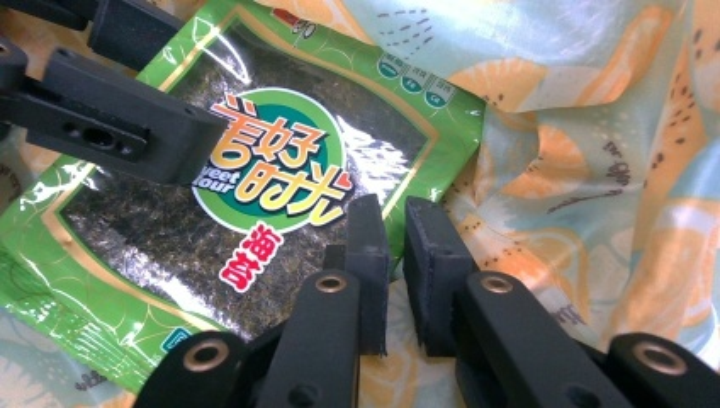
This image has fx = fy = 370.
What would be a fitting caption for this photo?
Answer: Black robotic grippers hover near a green packet of seaweed lying on a fruit-patterned cloth.
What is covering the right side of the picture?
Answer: It is a rumpled pale blue cloth printed with orange fruit slices.
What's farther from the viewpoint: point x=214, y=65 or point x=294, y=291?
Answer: point x=214, y=65
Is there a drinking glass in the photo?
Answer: No, there is no drinking glass in view.
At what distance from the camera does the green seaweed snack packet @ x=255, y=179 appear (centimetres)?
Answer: 12.5
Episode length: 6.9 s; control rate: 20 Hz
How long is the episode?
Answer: 6.9 s
